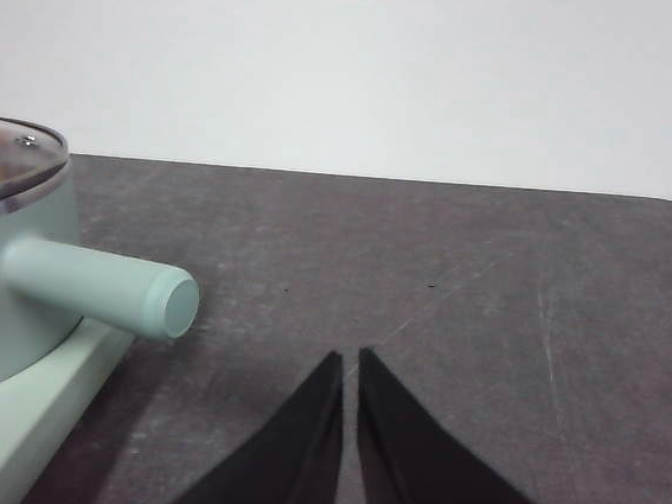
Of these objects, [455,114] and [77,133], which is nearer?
[455,114]

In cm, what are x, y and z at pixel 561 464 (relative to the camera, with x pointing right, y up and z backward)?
(12.6, -11.9, -30.1)

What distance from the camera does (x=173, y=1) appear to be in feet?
2.156

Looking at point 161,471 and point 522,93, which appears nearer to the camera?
point 161,471

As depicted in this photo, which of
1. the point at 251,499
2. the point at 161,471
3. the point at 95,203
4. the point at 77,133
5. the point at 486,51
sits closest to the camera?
the point at 251,499

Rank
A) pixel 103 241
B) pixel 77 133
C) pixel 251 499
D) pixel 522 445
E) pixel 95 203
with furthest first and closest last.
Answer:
1. pixel 77 133
2. pixel 95 203
3. pixel 103 241
4. pixel 522 445
5. pixel 251 499

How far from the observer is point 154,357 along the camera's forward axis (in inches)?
14.38

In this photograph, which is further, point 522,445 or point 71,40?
point 71,40

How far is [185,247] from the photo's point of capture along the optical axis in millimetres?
514

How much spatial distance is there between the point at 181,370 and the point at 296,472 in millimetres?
299

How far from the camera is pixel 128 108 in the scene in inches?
28.45

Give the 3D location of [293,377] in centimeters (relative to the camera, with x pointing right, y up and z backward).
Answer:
(-2.8, -8.3, -35.4)

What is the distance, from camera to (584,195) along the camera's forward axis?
72.8 centimetres

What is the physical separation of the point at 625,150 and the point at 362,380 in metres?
0.727

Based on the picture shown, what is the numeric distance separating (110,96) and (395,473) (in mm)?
749

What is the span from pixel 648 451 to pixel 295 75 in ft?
1.840

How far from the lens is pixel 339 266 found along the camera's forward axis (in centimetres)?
49.9

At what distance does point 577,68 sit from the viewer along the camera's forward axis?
0.660 metres

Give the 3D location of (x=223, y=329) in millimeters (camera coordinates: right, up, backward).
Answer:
(-83, -57, -398)

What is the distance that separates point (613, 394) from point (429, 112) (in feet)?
1.459

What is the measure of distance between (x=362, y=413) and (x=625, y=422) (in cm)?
29.5

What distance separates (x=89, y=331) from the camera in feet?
0.968

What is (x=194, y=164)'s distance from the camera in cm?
74.1
